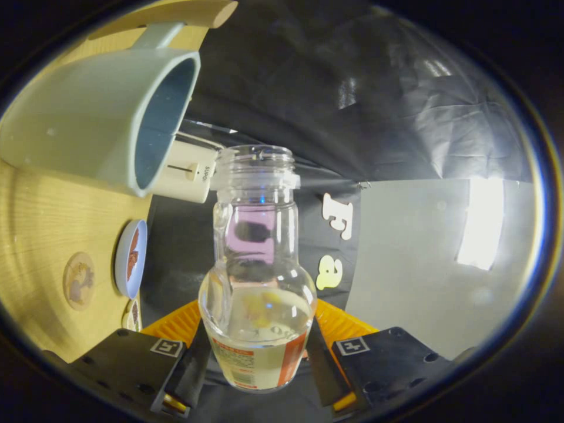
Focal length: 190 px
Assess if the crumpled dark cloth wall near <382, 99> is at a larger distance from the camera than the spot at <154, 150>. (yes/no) Yes
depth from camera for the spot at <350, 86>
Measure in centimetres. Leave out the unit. 47.0
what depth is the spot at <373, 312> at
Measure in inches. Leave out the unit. 50.0
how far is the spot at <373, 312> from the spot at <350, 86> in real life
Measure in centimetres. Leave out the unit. 171.7
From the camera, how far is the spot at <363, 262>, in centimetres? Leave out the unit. 145.4
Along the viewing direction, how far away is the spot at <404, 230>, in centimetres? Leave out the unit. 131.6
